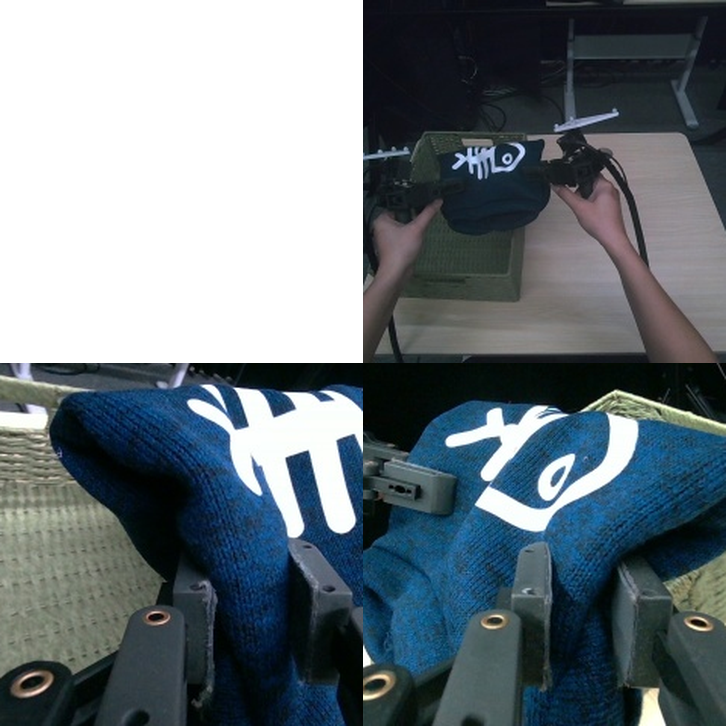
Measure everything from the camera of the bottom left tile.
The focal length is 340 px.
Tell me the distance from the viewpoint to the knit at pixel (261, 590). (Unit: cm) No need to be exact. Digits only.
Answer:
8
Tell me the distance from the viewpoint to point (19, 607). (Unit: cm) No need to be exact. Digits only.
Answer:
29
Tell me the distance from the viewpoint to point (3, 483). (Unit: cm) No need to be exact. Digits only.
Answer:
35
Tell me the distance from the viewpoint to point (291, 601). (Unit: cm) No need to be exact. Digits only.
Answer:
9
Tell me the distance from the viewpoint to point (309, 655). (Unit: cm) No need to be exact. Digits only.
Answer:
7
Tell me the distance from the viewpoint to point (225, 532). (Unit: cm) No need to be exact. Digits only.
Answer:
8
